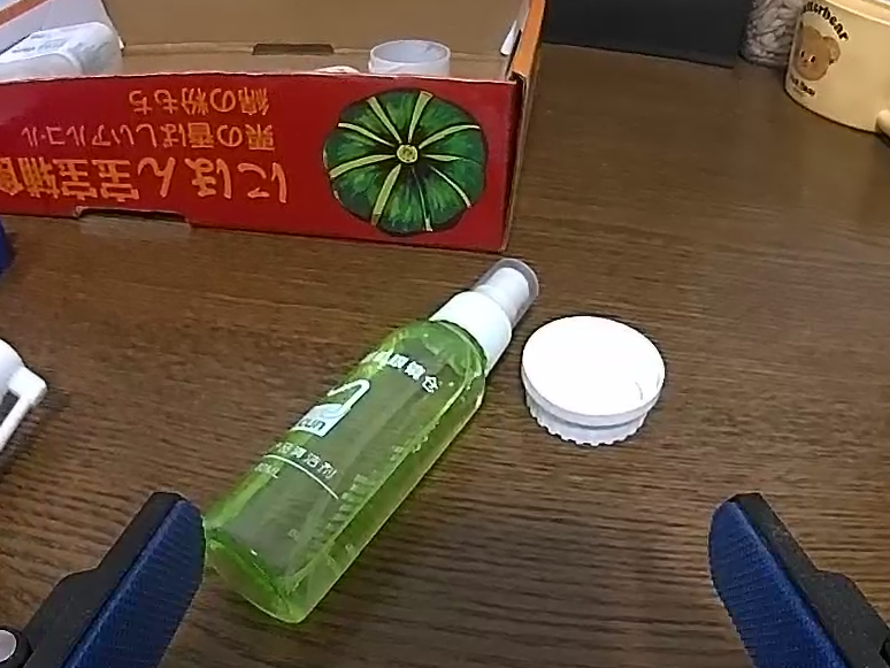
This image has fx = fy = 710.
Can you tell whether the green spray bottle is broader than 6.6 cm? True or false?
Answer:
False.
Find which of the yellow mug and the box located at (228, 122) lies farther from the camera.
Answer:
The yellow mug.
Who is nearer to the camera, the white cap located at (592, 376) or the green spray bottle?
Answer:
The green spray bottle.
